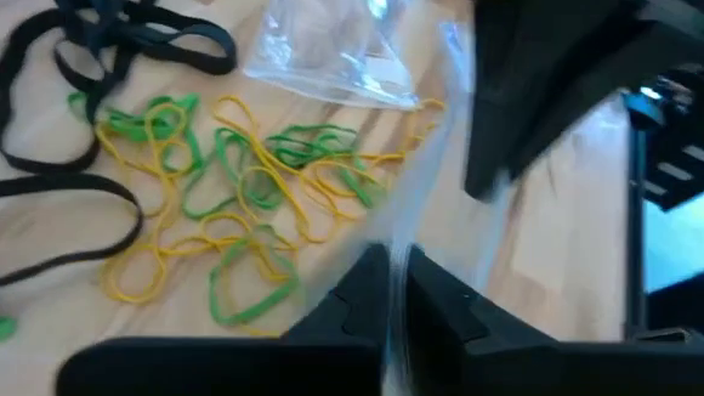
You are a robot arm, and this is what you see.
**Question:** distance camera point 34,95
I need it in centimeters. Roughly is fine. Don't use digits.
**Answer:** Twenty-nine centimetres.

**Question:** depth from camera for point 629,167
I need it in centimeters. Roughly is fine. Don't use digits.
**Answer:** Forty centimetres.

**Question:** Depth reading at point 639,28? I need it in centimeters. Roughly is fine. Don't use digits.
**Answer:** Eleven centimetres.

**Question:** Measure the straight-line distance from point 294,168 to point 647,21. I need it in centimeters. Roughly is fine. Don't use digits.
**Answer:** Twenty-three centimetres.

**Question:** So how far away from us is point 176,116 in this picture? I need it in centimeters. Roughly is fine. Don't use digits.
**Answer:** Thirty centimetres.

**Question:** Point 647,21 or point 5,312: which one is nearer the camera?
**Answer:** Point 647,21.

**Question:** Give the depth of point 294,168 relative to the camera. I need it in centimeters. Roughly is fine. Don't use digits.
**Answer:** Thirty-one centimetres.

